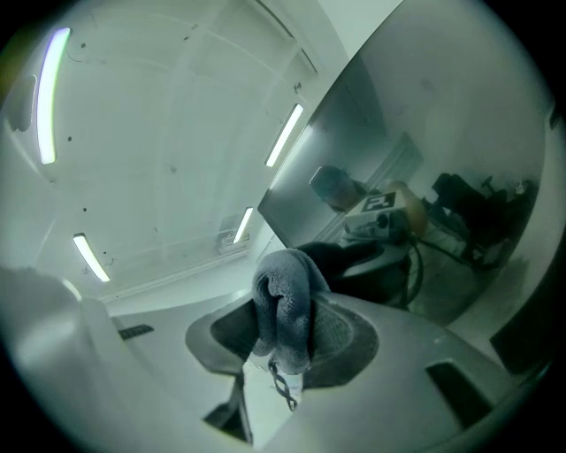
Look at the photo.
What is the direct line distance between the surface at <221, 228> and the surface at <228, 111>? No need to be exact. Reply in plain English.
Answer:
Straight-line distance, the surface at <221, 228> to the surface at <228, 111>: 10 ft.
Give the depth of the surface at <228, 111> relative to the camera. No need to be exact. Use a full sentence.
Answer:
The estimated depth of the surface at <228, 111> from the camera is 6 ft.
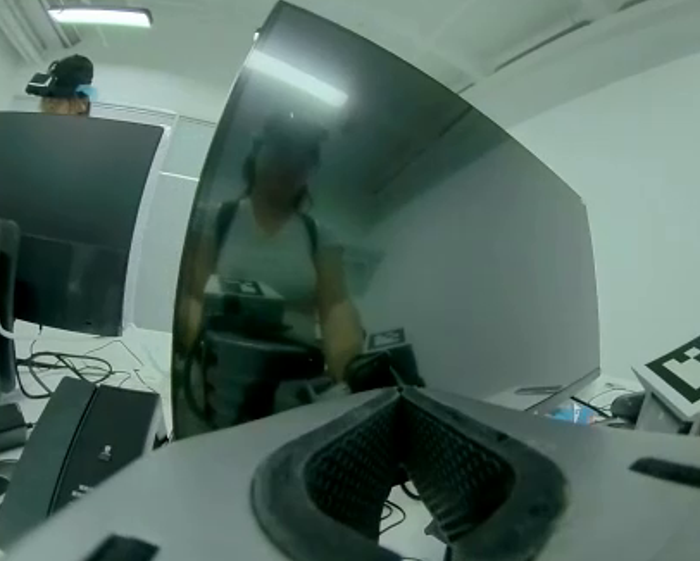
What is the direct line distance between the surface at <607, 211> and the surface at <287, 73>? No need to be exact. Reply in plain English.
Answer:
Straight-line distance, the surface at <607, 211> to the surface at <287, 73>: 6 ft.
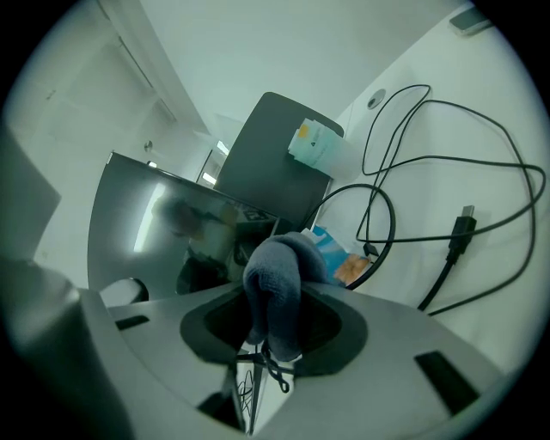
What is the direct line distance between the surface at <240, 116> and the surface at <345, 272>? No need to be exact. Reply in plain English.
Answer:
Straight-line distance, the surface at <240, 116> to the surface at <345, 272>: 7 ft.
